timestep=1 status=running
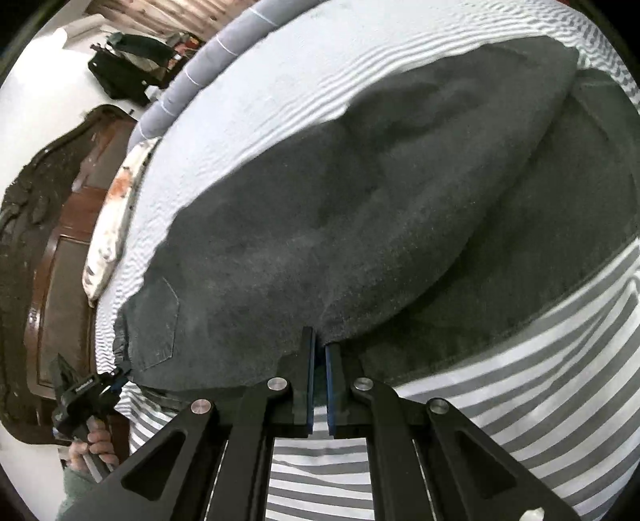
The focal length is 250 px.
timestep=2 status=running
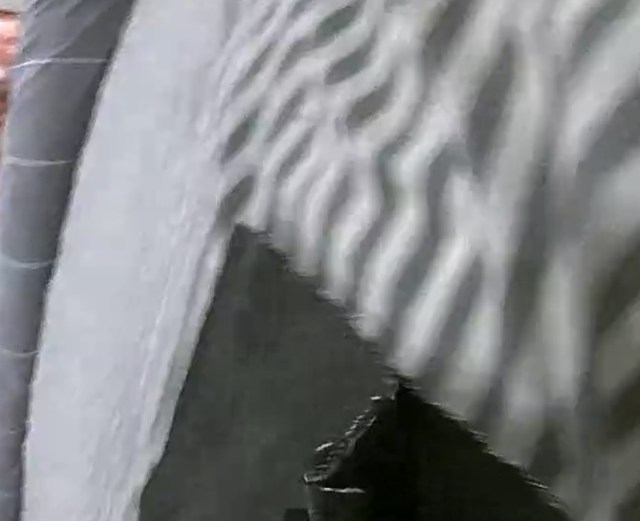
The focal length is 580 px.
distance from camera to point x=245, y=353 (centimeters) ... 19.1
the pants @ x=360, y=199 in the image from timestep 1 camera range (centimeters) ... 15.4
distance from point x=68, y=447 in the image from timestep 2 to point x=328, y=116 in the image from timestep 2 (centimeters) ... 49.5
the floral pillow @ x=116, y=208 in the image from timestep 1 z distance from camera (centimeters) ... 59.8
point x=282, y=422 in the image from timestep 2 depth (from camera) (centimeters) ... 16.3
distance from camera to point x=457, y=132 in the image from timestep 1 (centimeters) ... 12.6
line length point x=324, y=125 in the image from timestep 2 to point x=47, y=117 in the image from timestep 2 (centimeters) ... 99.0
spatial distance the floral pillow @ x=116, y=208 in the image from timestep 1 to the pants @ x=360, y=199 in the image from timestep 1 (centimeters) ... 84.8
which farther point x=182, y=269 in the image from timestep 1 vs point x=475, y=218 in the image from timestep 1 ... point x=182, y=269 in the image from timestep 1
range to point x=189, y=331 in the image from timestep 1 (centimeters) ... 21.6
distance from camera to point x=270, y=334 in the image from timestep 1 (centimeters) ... 16.1
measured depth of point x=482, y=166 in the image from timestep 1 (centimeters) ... 11.0
